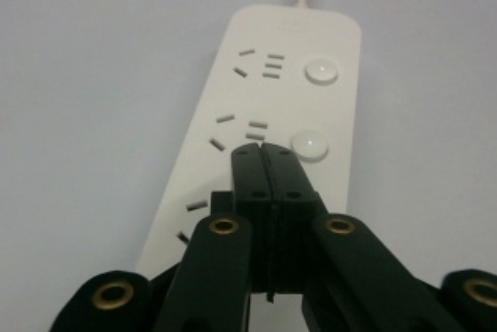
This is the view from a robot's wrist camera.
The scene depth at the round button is 0.14 m.
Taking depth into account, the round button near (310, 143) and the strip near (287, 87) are 0.04 m apart.
